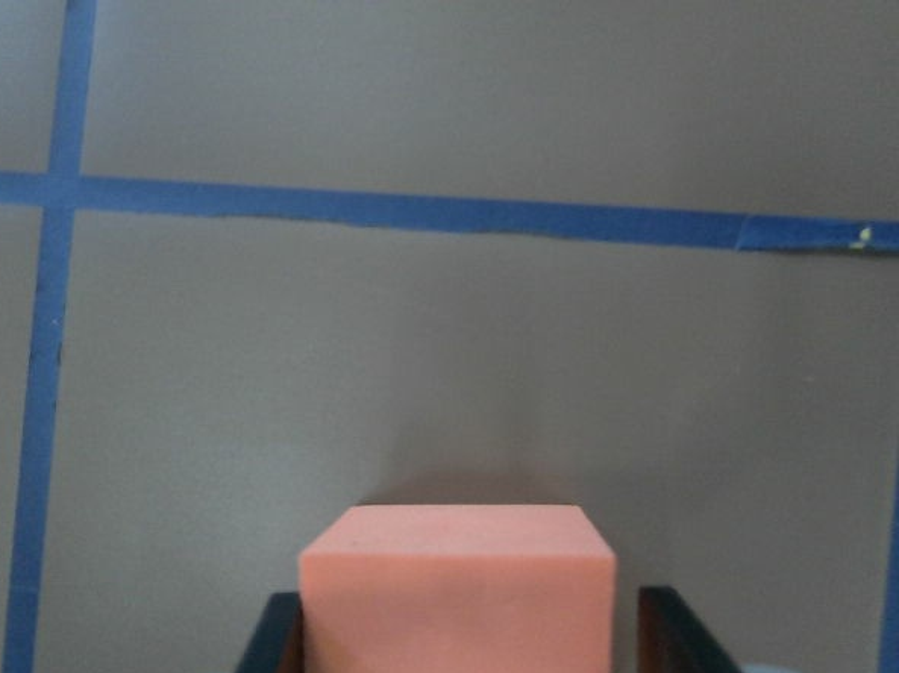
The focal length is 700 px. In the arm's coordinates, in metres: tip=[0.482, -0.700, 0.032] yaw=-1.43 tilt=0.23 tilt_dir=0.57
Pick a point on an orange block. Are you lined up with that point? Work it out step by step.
Orange block: pixel (452, 614)
Going straight down, the gripper lands at: (469, 619)
Offset right in the picture ≈ -0.003 m
Offset up in the picture ≈ 0.006 m
Picture right, in the arm's axes = (cos(yaw), sin(yaw)) = (cos(-1.43), sin(-1.43)) = (0.140, -0.990)
Picture up, in the arm's axes = (-sin(yaw), cos(yaw)) = (0.990, 0.140)
Move = offset right · picture right + offset up · picture up = -0.003 · (0.140, -0.990) + 0.006 · (0.990, 0.140) = (0.006, 0.004) m
New position = tip + move = (0.482, -0.700) + (0.006, 0.004) = (0.488, -0.696) m
Distance to move = √(0.006² + 0.004²) = 0.007 m
Lined up (within 0.02 m)? 0.007 < 0.02, so yes
